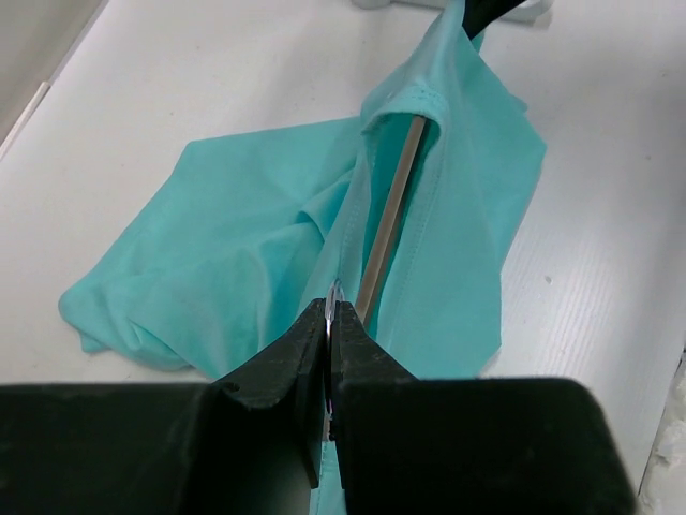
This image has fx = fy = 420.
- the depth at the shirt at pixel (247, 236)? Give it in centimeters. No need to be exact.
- 40 cm
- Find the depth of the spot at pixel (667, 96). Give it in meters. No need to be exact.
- 0.39 m
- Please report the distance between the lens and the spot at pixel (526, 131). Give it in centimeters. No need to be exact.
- 38 cm
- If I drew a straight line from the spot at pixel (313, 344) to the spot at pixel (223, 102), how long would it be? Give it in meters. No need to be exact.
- 0.42 m
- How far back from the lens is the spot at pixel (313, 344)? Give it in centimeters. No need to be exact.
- 10 cm
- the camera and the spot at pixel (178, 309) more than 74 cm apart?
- no
